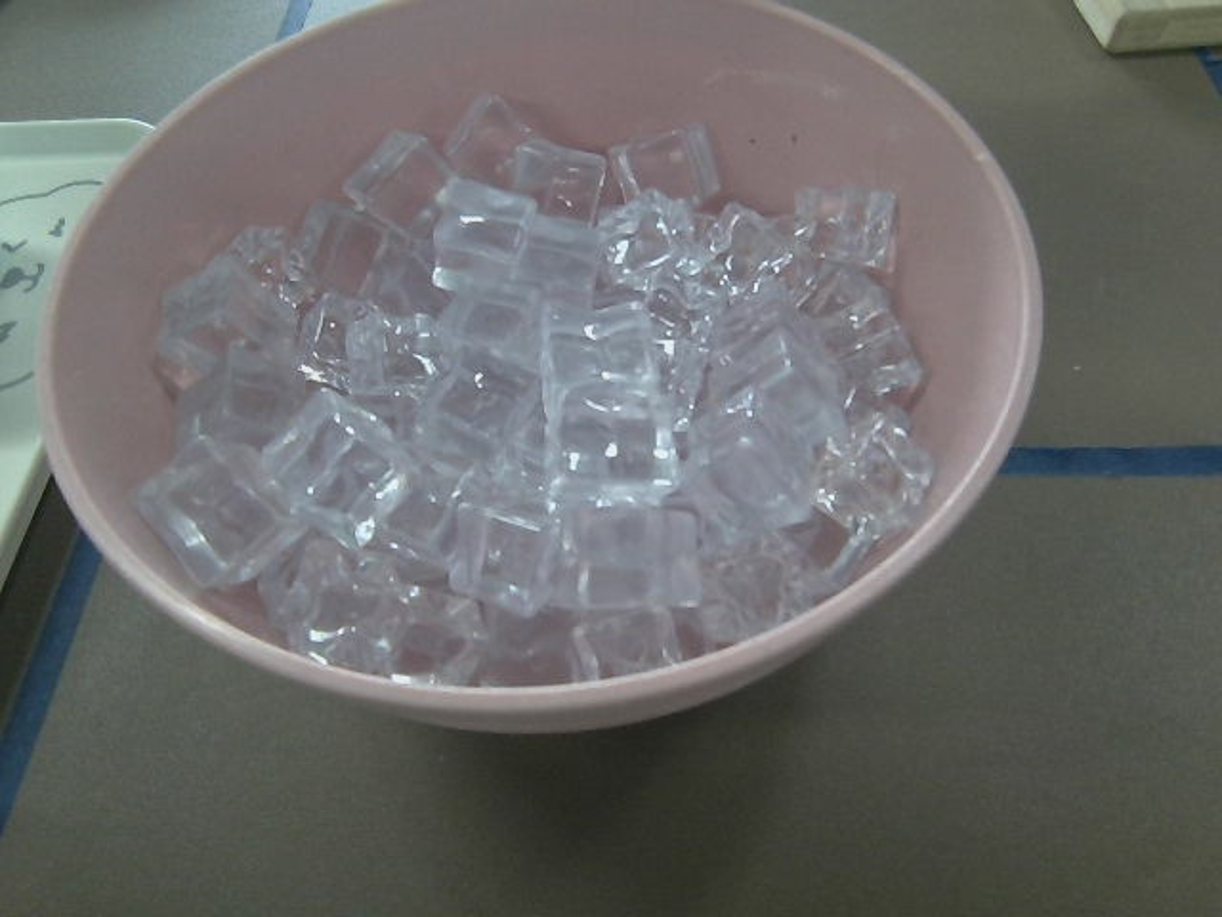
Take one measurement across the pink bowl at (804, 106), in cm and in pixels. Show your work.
Physical size ≈ 19.1 cm
Edge pixels: (41, 365), (1035, 365)
Size in the image = 1035 − 41 = 994 px
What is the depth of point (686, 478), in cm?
19.3
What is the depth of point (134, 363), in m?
0.20
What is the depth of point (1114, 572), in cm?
24.3
